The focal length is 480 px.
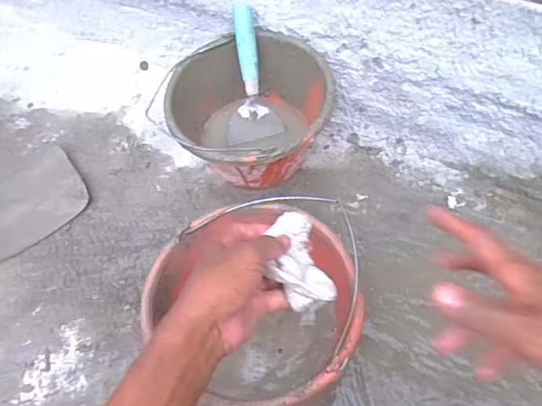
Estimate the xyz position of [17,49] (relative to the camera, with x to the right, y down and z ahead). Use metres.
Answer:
(-0.553, -0.336, 1.061)

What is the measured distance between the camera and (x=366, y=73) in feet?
2.492

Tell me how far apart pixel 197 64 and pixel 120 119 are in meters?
0.264

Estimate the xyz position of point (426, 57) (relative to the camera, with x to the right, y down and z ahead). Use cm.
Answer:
(22.4, -20.9, 68.8)

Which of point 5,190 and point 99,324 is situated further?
point 5,190

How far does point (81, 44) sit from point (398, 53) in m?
0.687

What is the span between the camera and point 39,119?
957 mm

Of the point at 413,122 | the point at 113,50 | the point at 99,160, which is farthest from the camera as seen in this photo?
the point at 113,50

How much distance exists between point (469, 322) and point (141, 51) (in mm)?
885

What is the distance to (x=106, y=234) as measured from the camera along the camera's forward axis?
0.787 metres

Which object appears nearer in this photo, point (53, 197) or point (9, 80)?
point (53, 197)

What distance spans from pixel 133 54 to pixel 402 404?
2.718ft

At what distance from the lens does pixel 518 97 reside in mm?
655

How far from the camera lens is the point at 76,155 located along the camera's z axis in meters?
0.898

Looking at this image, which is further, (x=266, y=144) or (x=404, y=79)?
(x=266, y=144)

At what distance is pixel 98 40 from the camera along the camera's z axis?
103.2 centimetres

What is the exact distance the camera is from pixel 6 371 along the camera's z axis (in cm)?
67.0

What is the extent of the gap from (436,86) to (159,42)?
54.2 cm

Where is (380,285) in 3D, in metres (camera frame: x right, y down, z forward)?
(0.159, 0.120, 0.700)

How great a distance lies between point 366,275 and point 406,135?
258 mm

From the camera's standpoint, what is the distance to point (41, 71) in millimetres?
1024

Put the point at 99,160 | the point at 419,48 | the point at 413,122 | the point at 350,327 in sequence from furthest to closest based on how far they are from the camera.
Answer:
the point at 99,160
the point at 413,122
the point at 419,48
the point at 350,327

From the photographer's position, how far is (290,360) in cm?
55.9
